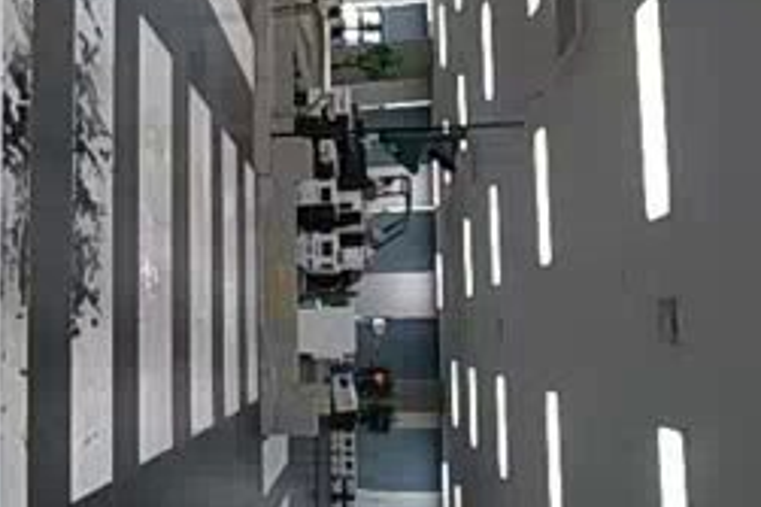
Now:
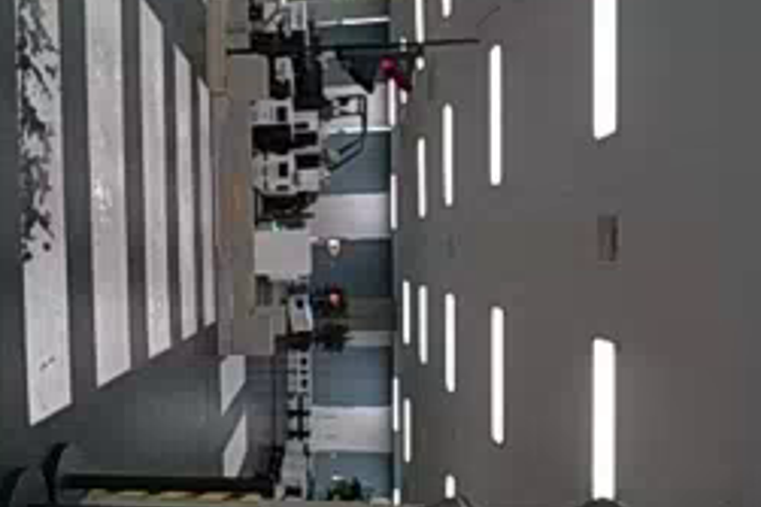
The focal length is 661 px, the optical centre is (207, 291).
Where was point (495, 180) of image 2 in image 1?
[545, 260]
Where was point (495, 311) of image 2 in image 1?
[549, 394]
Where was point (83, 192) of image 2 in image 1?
[131, 269]
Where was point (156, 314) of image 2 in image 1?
[199, 390]
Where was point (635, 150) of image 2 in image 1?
[692, 232]
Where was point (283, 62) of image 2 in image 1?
[327, 144]
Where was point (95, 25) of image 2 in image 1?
[147, 112]
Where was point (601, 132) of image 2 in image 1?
[654, 213]
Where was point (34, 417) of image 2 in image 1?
[76, 493]
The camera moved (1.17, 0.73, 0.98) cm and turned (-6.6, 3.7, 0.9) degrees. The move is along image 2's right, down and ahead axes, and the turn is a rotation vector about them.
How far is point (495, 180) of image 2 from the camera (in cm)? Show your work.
Same point in image 1: (545, 260)
Lens distortion: small
Without the rotation = (545, 260) rotated by (6.6, -3.7, -0.9) degrees = (495, 180)
Disparity in x = 495 − 495 = 0 px, too small to triangulate
Depth by eye ≈ 615.1 cm
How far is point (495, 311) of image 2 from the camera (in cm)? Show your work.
Same point in image 1: (549, 394)
Lens distortion: small
Without the rotation = (549, 394) rotated by (6.6, -3.7, -0.9) degrees = (494, 310)
Disparity in x = 494 − 495 = -1 px, too small to triangulate
Depth by eye ≈ 618.5 cm
